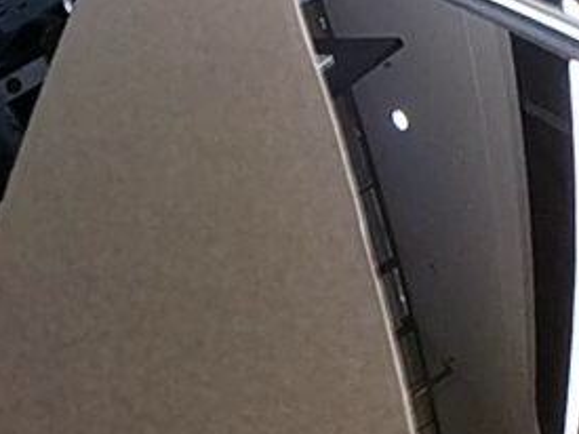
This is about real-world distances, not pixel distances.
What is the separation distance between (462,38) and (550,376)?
2.244 m

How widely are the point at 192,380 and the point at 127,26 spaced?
0.089m

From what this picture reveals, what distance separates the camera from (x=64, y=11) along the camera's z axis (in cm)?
34.0

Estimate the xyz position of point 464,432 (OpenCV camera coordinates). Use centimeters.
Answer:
(151.0, 179.9, 579.4)

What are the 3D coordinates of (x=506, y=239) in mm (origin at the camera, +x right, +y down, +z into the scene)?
(1198, 126, 3854)

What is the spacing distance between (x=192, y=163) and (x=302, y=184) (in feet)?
0.053

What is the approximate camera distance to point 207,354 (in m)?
0.076

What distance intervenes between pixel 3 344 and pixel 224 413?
2.6 cm

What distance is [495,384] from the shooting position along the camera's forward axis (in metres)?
4.881

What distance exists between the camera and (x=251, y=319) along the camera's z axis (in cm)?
8.1

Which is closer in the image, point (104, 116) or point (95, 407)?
point (95, 407)

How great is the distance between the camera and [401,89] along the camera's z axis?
156.47 inches

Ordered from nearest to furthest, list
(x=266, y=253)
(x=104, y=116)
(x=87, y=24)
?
(x=266, y=253), (x=104, y=116), (x=87, y=24)

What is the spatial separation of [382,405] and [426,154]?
413.6cm

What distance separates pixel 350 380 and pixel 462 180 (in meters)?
3.982

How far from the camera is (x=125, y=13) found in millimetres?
143

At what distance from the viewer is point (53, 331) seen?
77 mm

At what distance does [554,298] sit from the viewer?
389.1cm

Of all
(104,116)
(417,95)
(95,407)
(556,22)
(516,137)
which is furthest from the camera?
(417,95)

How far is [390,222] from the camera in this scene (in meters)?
5.129

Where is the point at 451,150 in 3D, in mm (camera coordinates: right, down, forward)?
(893, -354, 3874)

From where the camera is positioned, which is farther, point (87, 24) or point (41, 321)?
point (87, 24)

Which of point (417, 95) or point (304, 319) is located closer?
point (304, 319)
